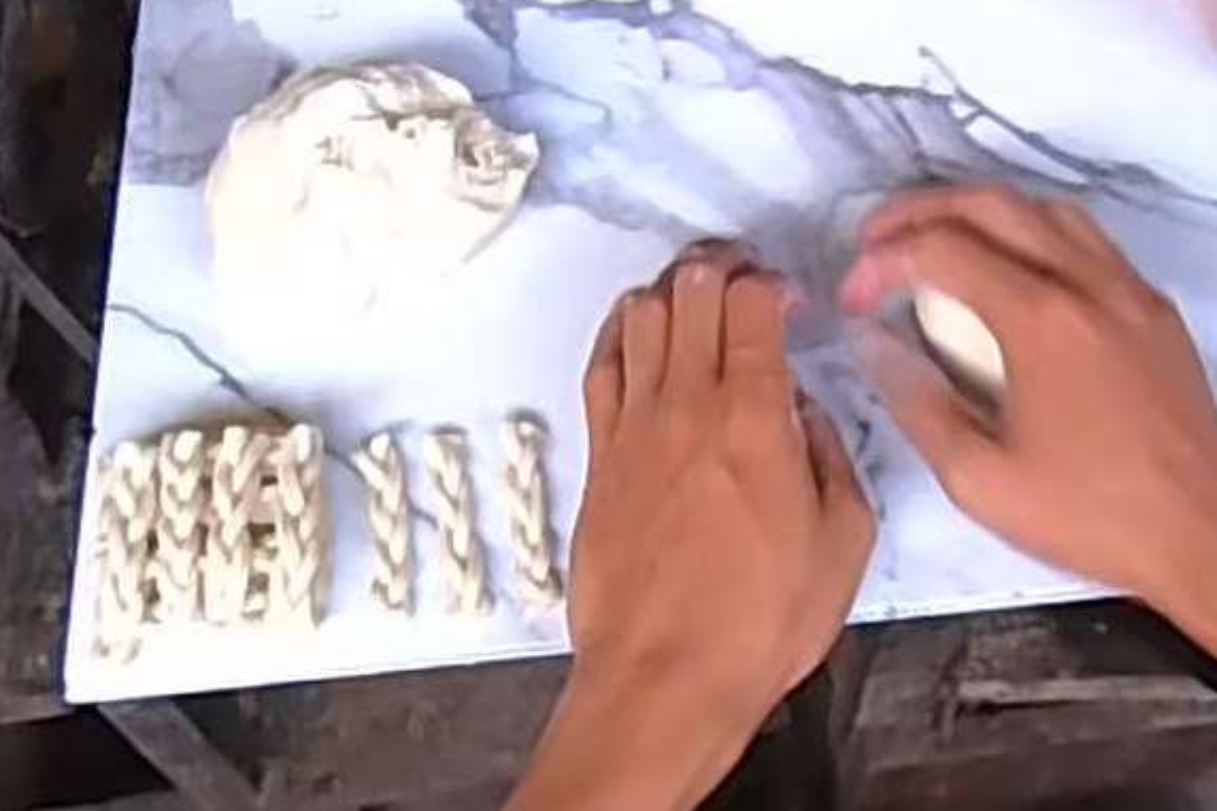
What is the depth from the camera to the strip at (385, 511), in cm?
44.4
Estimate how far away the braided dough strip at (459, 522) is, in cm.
44.2
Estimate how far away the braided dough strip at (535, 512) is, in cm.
43.9
